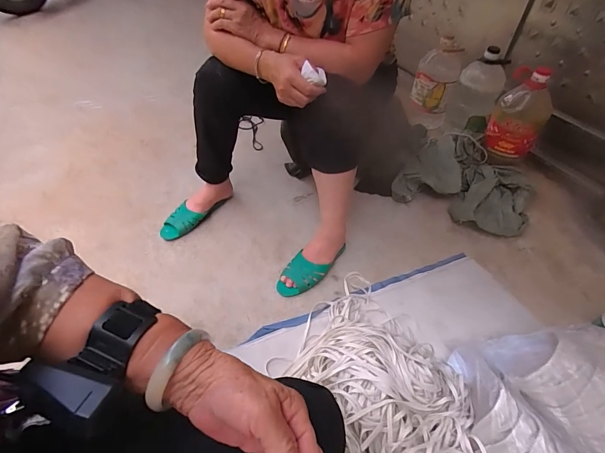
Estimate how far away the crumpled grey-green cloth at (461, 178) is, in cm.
114.9
